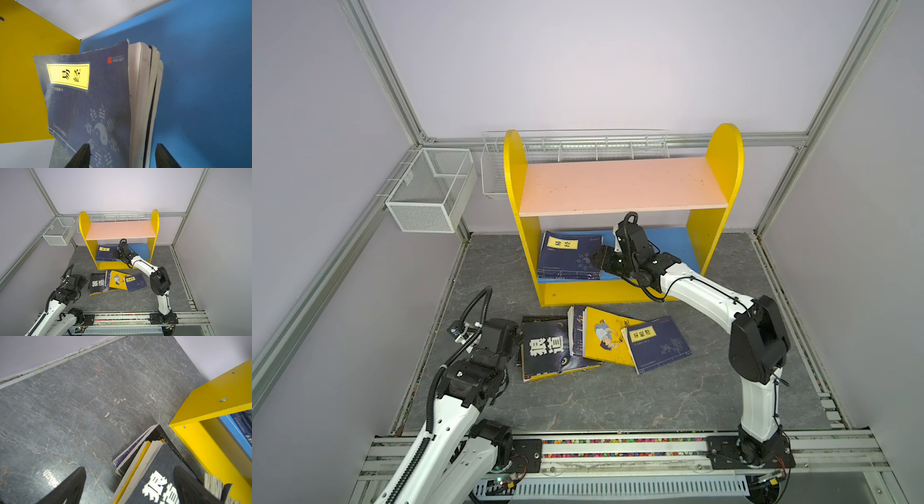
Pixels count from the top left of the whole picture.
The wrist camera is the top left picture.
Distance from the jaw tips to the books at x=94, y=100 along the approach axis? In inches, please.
1.6 inches

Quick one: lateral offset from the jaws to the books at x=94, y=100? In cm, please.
Left by 2.7 centimetres

